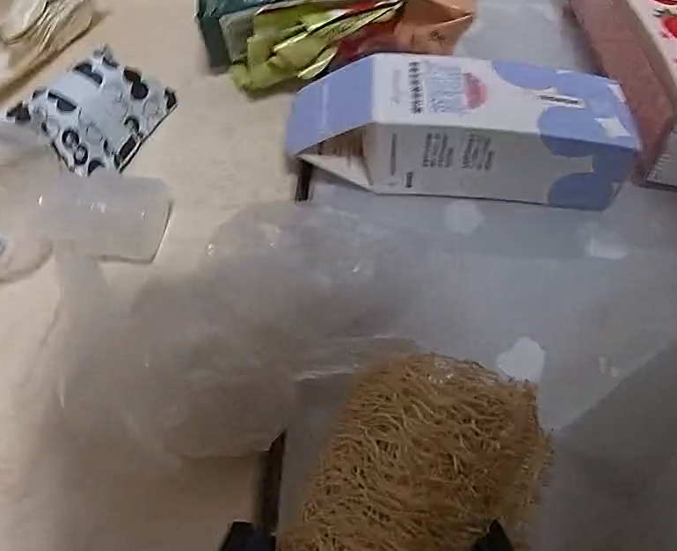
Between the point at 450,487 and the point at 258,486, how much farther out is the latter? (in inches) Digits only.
1.5
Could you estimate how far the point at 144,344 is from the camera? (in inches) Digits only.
6.1
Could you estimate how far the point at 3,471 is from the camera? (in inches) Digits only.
5.4
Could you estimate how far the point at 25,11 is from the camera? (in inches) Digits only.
8.7
